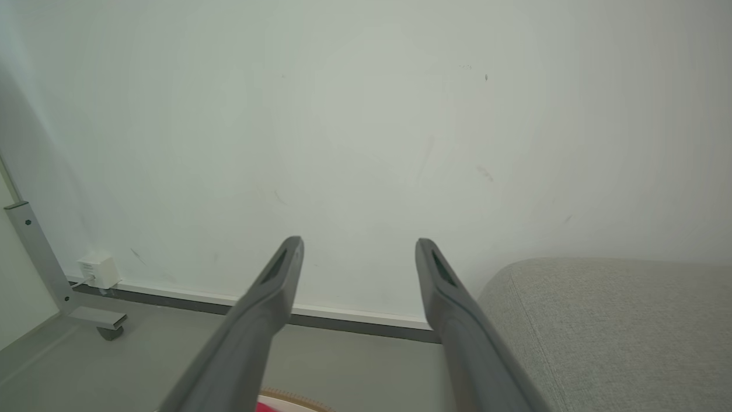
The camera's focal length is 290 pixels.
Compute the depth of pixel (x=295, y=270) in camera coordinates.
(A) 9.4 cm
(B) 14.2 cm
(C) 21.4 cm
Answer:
A
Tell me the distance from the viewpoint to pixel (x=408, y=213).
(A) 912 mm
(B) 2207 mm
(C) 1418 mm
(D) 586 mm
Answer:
D
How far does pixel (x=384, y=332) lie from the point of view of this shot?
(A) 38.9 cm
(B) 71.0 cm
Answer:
B
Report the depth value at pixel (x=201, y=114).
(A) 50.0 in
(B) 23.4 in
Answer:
B
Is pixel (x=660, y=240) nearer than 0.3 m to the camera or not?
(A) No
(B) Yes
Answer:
A
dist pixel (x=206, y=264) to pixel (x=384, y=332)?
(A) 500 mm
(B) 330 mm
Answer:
A
